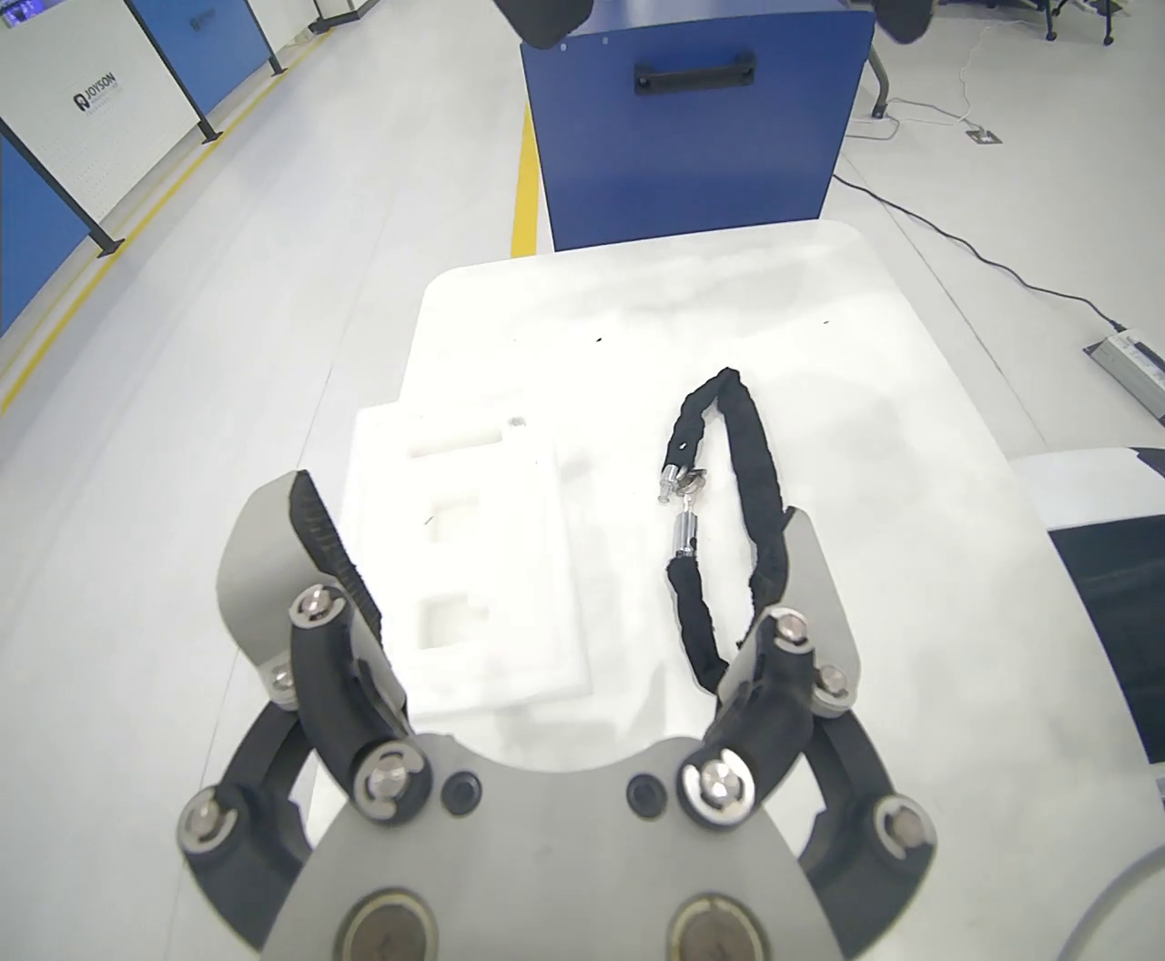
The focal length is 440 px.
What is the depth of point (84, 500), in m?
1.363
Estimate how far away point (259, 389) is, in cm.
149.1
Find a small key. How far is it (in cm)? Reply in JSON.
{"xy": [688, 481], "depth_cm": 39.5}
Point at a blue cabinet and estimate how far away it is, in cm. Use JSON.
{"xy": [692, 119], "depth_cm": 52.7}
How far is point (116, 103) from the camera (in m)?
2.319
